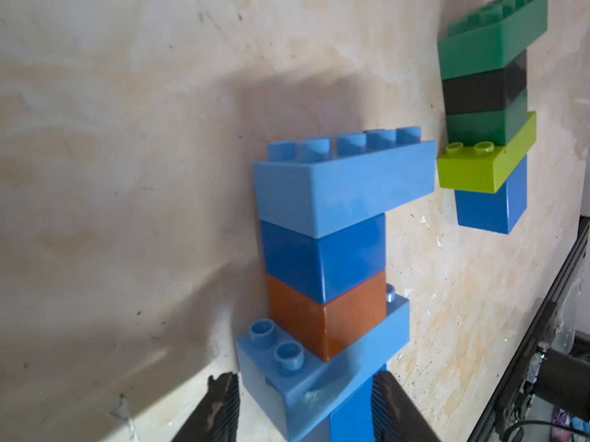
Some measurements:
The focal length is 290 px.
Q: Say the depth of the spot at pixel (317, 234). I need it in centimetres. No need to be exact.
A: 8cm
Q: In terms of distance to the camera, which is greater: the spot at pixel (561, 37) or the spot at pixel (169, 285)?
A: the spot at pixel (561, 37)
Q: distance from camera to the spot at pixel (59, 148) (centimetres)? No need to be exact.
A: 7cm
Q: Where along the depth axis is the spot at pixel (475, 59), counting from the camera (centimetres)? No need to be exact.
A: 15cm
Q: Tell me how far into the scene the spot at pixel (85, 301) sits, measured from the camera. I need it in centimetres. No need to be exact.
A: 8cm
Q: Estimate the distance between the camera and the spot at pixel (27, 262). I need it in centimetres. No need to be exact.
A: 7cm
